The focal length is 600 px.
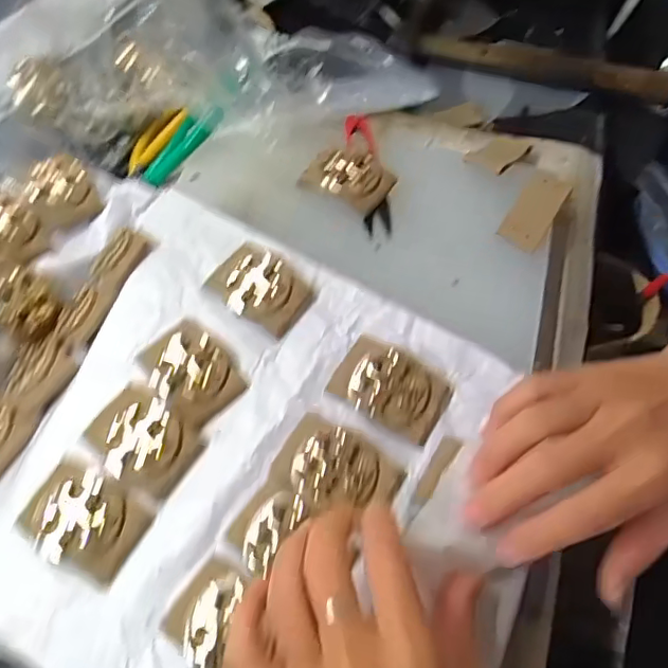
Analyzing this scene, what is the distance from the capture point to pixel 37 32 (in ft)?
1.494

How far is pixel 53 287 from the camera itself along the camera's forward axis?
1.341 ft

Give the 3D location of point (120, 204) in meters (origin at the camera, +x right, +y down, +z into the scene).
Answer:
(-0.157, -0.096, 0.431)

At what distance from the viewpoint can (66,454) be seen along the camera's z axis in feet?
1.089

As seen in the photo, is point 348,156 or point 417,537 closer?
point 417,537

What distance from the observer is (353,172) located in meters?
0.388

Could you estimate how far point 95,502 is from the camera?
0.316 metres

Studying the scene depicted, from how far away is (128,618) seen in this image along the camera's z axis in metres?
0.304

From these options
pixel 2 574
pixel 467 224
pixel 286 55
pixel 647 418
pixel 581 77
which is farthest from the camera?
pixel 581 77

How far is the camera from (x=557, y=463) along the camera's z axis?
10.67 inches

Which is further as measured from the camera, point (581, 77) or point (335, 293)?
point (581, 77)

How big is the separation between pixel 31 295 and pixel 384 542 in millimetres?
290

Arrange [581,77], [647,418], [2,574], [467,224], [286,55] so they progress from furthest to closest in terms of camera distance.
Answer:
[581,77]
[286,55]
[467,224]
[2,574]
[647,418]

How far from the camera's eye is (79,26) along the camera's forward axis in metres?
0.475

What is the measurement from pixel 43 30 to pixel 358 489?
427mm

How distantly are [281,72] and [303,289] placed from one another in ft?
0.585

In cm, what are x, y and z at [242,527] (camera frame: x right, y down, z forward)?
(-4.7, 9.8, 31.4)

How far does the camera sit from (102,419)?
339mm

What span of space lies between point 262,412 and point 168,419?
5.1cm

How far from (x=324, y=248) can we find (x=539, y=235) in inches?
5.53

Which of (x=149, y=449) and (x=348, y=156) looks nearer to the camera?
(x=149, y=449)

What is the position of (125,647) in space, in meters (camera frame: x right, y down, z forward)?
(-0.100, 0.149, 0.298)

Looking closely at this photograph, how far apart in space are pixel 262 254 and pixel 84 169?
17.0 centimetres
